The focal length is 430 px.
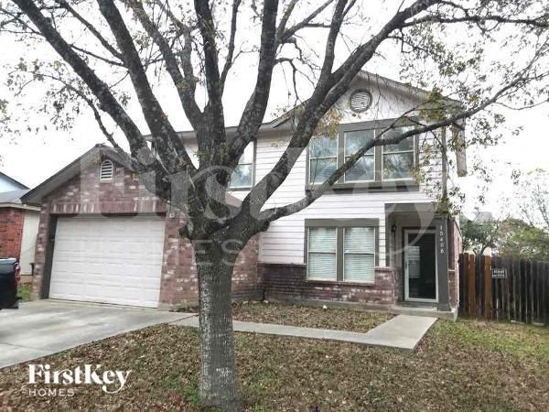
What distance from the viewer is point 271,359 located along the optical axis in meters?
6.22

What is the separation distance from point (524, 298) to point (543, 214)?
54.3 feet

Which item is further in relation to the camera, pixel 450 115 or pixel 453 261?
pixel 453 261

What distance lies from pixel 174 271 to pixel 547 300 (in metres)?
10.0

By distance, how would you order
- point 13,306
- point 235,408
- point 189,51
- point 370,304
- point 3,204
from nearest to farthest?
point 235,408
point 189,51
point 13,306
point 370,304
point 3,204

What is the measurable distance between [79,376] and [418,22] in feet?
20.3

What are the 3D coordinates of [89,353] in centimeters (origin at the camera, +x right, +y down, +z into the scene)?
(-269, 215, 625)

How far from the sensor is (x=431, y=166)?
8000 millimetres

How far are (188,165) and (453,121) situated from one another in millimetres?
3132

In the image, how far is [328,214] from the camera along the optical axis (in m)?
12.5

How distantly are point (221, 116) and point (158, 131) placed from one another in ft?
2.32

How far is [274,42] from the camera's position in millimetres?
4855

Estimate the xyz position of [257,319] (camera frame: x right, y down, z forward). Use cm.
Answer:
(-38, 253, 965)

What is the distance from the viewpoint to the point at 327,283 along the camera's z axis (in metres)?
12.4

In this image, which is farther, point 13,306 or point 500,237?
point 500,237

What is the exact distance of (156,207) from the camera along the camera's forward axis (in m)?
10.6

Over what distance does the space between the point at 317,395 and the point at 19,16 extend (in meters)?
5.84

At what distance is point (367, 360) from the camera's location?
6.37 m

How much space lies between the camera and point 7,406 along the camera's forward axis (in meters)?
4.52

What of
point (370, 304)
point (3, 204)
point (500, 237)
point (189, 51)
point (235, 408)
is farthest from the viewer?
point (500, 237)

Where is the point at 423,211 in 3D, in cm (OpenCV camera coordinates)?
(397, 16, 1150)

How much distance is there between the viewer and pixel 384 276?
11633 mm

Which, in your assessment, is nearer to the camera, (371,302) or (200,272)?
(200,272)
